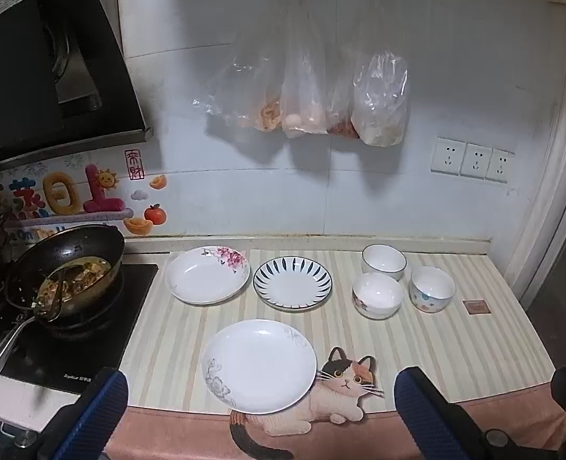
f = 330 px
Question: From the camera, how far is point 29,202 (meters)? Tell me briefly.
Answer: Estimated at 0.763 m.

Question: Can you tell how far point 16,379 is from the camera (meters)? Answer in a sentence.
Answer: It's 0.470 m away.

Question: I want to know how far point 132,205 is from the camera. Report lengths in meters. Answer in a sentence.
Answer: I'd estimate 0.809 m.

